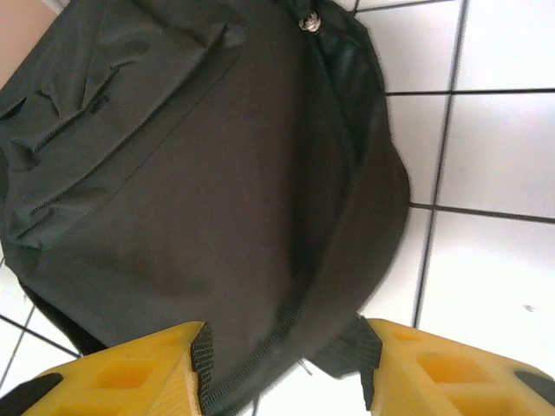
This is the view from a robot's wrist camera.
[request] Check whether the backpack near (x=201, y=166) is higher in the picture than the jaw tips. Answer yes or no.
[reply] Yes.
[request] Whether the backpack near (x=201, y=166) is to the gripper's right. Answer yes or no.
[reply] No.
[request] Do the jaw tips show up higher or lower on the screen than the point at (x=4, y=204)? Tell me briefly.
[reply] The jaw tips are lower in the image.
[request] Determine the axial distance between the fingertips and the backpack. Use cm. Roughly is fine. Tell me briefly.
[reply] The backpack: 15 centimeters.
